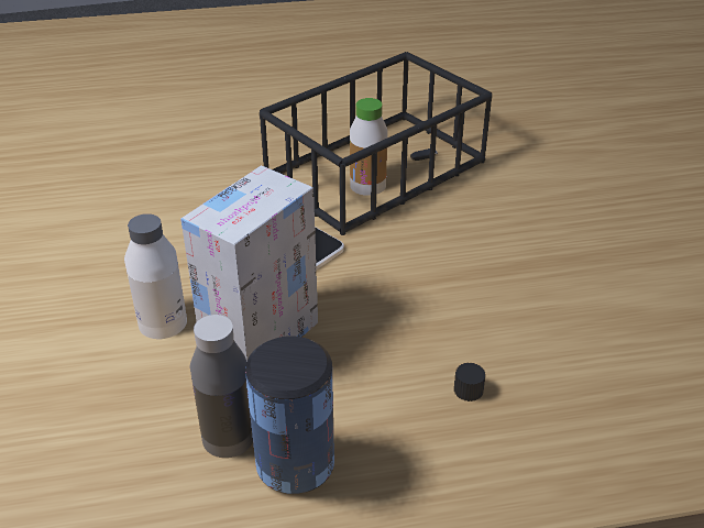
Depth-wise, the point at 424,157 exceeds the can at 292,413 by 46.1 centimeters.
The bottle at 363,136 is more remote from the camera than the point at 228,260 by 27.7 centimeters.
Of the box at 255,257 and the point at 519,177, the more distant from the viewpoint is the point at 519,177.
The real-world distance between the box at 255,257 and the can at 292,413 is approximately 15.2 centimeters.
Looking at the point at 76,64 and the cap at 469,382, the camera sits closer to the cap at 469,382.
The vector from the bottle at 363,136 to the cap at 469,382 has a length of 34.7 centimeters.
